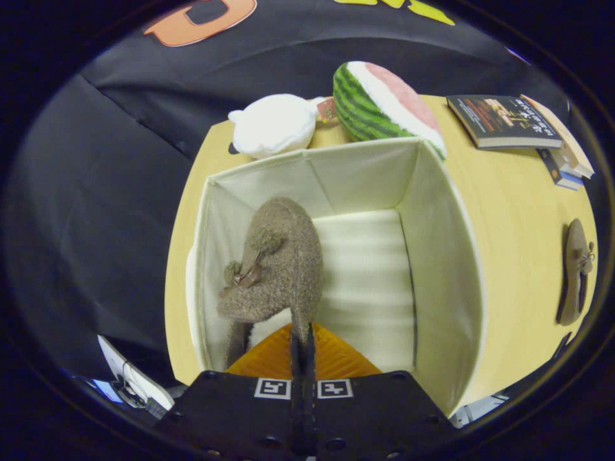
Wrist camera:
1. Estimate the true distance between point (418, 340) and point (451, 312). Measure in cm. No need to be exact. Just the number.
12
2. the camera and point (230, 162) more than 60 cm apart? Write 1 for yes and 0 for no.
0
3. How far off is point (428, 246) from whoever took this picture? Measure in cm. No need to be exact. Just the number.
17
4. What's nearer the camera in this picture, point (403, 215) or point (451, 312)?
point (451, 312)
